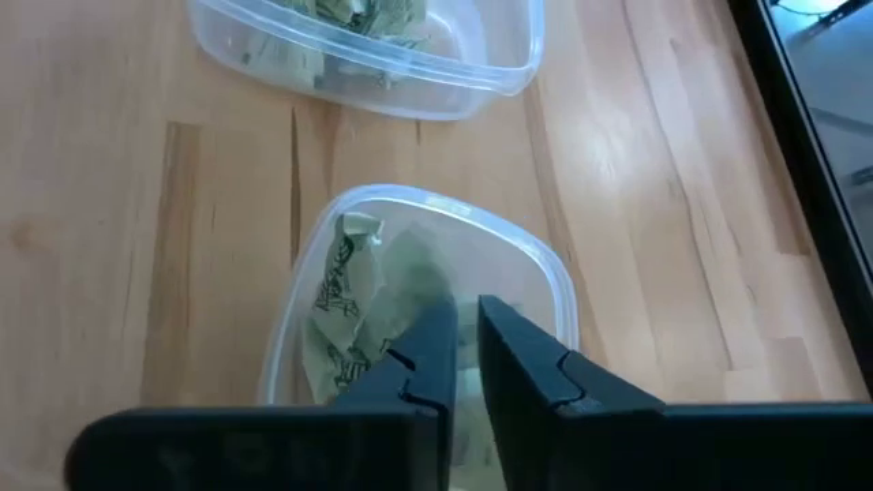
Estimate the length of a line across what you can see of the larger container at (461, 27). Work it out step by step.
Physical span ≈ 12.9 cm
Edges: (218, 60), (539, 60)
Span in pixels = 539 − 218 = 321 px
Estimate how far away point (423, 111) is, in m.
0.199
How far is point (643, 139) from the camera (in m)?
0.271
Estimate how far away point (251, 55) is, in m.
0.175
